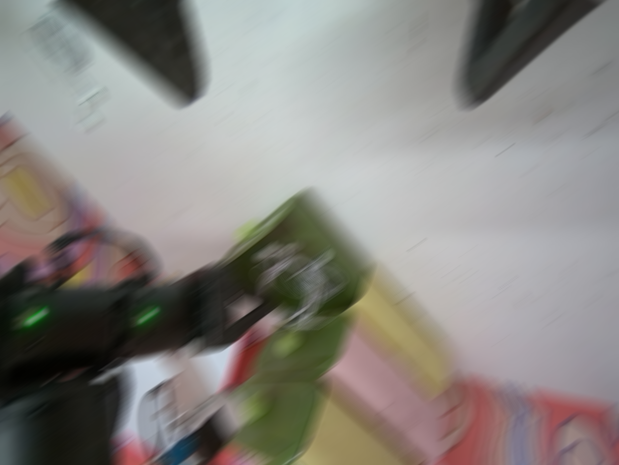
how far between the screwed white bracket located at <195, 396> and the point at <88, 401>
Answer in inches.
Around 3.4 inches
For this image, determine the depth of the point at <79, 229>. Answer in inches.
Around 26.0 inches
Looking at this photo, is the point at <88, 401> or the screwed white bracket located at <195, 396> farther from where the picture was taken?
The screwed white bracket located at <195, 396>
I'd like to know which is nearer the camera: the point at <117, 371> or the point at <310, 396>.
The point at <117, 371>
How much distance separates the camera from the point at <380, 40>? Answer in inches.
Around 7.7 inches
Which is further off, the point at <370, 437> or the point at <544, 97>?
The point at <370, 437>
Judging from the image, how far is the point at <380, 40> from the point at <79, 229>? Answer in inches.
Around 30.4 inches
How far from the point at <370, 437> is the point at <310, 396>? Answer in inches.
Around 2.9 inches
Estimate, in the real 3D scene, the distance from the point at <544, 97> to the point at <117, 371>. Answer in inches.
Around 14.4 inches
